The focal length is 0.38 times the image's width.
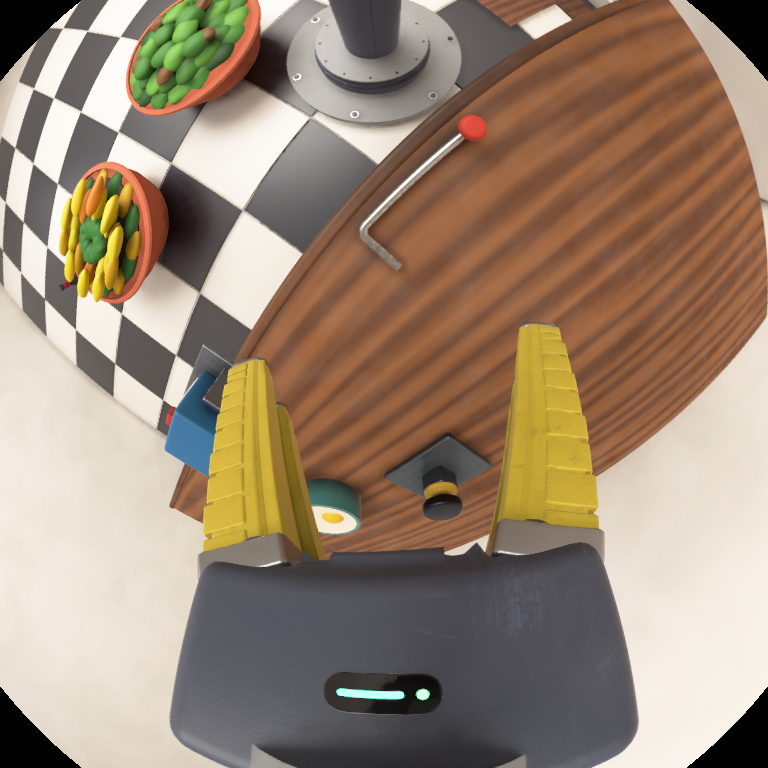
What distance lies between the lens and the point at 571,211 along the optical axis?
0.632 ft

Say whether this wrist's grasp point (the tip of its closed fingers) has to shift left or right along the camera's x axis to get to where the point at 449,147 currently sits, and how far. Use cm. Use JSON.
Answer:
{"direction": "right", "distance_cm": 4.4}

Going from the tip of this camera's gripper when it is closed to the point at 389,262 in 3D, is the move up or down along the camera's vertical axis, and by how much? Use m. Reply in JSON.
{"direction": "up", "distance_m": 0.095}

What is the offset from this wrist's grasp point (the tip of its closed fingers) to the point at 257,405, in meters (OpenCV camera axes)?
(-0.053, 0.013, -0.041)

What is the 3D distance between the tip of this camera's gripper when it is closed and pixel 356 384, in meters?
0.171

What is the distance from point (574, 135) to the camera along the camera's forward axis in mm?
148

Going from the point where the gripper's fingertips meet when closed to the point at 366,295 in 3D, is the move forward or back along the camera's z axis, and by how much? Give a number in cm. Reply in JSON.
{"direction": "forward", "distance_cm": 10.7}

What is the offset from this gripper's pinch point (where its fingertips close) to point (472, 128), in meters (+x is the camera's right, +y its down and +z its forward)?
(0.055, -0.168, -0.006)

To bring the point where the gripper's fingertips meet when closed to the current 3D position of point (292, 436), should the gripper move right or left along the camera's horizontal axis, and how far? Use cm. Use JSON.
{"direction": "left", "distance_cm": 5.0}

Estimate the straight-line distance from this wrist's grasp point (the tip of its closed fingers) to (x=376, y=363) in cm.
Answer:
15.2

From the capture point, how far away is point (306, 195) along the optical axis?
32.04 inches

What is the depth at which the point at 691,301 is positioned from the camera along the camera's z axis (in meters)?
0.222

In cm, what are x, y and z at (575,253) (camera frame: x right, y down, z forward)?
(17.9, -12.2, 21.6)

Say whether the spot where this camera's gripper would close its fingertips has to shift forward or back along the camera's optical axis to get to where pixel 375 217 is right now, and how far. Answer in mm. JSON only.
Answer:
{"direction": "forward", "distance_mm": 58}

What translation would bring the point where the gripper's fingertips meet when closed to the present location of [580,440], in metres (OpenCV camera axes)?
(0.049, 0.021, -0.079)

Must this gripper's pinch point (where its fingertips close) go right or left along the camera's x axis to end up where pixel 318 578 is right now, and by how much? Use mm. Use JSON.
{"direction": "left", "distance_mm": 18}

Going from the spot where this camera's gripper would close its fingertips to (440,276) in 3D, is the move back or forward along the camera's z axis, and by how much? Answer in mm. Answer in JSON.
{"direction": "forward", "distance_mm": 94}

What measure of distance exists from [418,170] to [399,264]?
8.0 cm

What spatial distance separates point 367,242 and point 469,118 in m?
0.127
